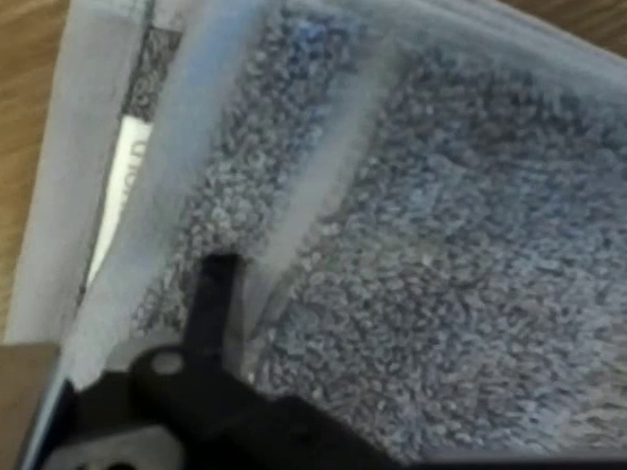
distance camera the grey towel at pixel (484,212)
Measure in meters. 0.159 m
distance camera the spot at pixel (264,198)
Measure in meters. 0.158 m
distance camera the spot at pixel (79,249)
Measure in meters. 0.167 m
